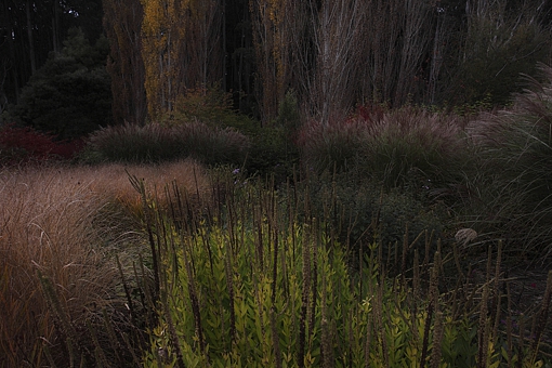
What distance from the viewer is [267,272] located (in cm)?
166

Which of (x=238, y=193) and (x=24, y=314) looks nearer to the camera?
(x=24, y=314)

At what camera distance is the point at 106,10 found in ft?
59.5

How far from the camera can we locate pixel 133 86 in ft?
58.0

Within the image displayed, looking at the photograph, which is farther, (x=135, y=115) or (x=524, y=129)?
(x=135, y=115)

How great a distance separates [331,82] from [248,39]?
54.0ft

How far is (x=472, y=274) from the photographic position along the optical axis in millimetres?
2652

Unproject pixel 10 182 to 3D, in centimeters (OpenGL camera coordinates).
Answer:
(-278, 2, -404)

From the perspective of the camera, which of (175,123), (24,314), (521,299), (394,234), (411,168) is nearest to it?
(24,314)

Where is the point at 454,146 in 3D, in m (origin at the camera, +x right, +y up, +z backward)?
(2.13, 0.45, -4.62)

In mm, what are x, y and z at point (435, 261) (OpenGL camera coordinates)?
(376, -182, -910)

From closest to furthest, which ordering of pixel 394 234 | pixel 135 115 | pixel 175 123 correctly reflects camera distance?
pixel 394 234
pixel 175 123
pixel 135 115

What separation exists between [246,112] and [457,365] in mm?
22602

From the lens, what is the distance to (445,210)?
4013mm

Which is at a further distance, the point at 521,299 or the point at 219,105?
the point at 219,105

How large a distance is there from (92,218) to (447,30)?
16.6 metres

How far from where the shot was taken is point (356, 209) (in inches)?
122

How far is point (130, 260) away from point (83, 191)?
159 centimetres

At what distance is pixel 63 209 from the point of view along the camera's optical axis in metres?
2.91

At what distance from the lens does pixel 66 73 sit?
17722mm

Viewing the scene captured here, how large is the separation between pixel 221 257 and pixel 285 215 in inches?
49.2

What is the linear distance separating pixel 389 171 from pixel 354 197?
47.9 inches

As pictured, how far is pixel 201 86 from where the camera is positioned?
15.7 meters
